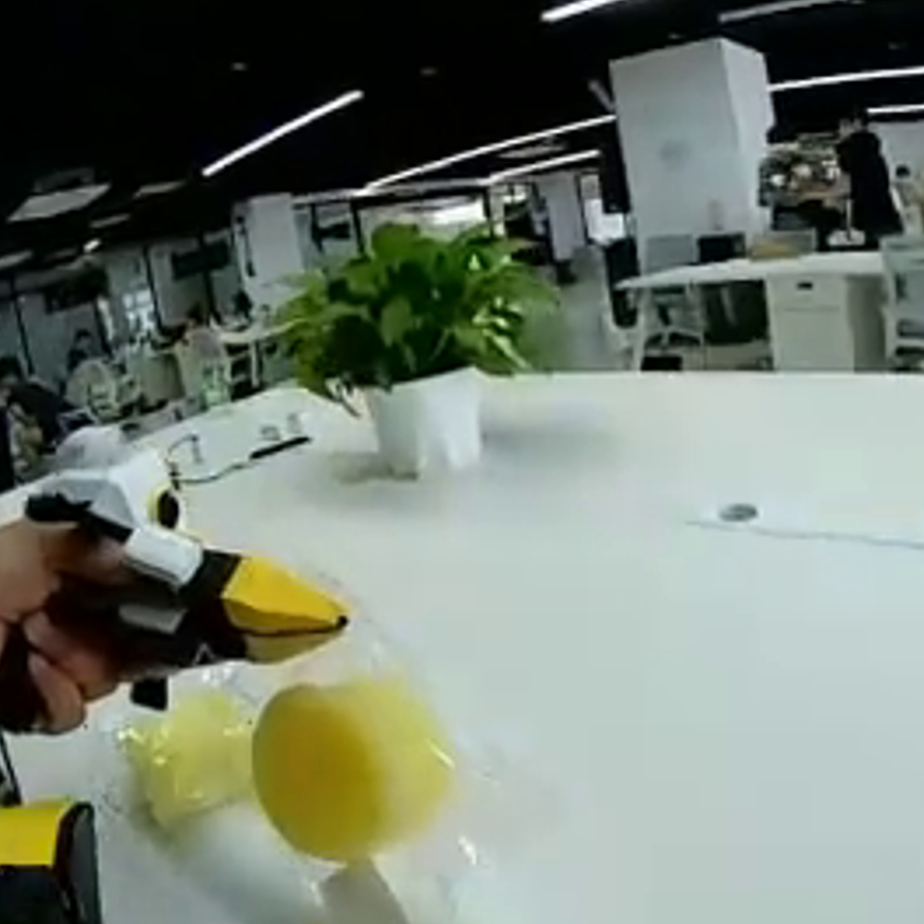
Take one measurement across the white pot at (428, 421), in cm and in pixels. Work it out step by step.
Physical size ≈ 13.2 cm
Edge pixels: (378, 438), (477, 415)
Size in pixels = sqrt((477 - 378)^2 + (438 - 415)^2) = 102 px
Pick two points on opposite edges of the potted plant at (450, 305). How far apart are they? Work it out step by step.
Physical size ≈ 27.0 cm
Edge pixels: (365, 395), (510, 243)
Size in pixels = sqrt((510 - 365)^2 + (395 - 243)^2) = 210 px
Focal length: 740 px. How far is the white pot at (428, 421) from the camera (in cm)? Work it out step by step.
Distance = focal length * physical size / size in pixels = 740 * 13.2 / 102 = 95.8 cm
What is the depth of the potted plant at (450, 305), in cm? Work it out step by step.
Distance = focal length * physical size / size in pixels = 740 * 27.0 / 210 = 95.1 cm
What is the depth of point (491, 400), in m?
1.352
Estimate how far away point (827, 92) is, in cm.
586.8
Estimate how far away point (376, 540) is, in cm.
77.1
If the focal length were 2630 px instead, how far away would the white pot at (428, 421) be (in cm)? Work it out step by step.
Distance = focal length * physical size / size in pixels = 2630 * 13.2 / 102 = 340.4 cm
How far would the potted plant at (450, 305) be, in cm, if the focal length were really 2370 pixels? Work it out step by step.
Distance = focal length * physical size / size in pixels = 2370 * 27.0 / 210 = 304.7 cm
